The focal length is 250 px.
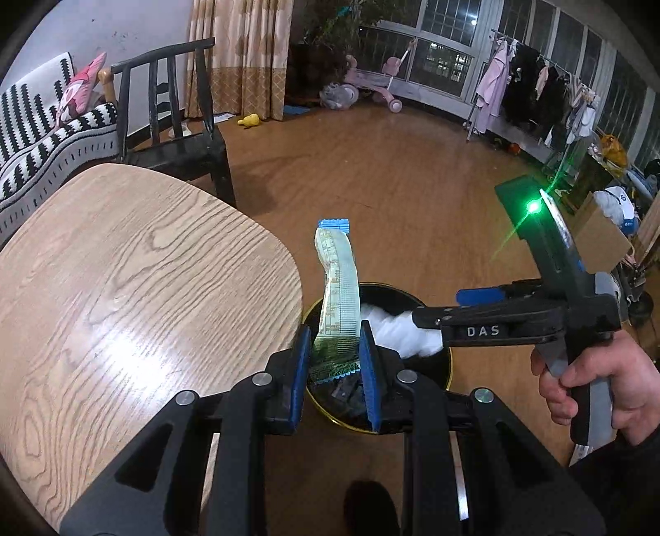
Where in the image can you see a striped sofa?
[37, 136]

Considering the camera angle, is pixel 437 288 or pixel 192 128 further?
pixel 192 128

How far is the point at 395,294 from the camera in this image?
0.413m

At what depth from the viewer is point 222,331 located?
14.5 cm

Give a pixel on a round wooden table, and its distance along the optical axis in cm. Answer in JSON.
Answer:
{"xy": [124, 289], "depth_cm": 15.0}

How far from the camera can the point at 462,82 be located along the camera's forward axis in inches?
80.15

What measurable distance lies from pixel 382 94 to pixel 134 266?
8.685 ft

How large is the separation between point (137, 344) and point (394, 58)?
2792 millimetres

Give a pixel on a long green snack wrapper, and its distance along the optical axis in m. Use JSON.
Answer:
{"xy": [340, 280], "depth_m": 0.127}

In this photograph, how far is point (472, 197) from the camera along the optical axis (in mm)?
1178

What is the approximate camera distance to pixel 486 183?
136.2 centimetres

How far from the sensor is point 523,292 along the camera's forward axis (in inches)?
6.71

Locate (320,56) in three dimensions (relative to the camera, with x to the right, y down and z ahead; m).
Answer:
(-0.085, -1.771, 1.589)

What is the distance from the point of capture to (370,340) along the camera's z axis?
0.336 ft

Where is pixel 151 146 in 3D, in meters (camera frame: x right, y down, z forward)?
(-0.672, -0.451, 0.693)

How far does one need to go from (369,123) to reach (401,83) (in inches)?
48.22

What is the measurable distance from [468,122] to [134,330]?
3179 millimetres

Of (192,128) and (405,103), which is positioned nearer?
(192,128)

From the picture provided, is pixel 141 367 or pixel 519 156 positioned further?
pixel 519 156

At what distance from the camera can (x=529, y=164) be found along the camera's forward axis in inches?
80.99
